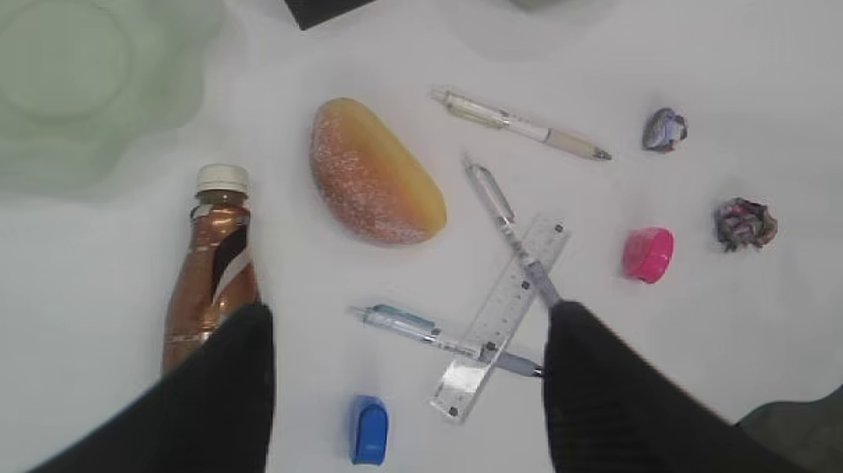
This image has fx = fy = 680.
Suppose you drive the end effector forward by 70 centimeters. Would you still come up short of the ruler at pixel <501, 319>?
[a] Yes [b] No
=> b
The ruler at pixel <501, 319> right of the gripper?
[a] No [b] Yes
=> b
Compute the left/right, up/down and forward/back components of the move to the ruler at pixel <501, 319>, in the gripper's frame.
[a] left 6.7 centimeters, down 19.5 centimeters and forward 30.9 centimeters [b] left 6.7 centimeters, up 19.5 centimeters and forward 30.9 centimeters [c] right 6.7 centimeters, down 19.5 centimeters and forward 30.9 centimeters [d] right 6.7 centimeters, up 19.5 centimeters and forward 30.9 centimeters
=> c
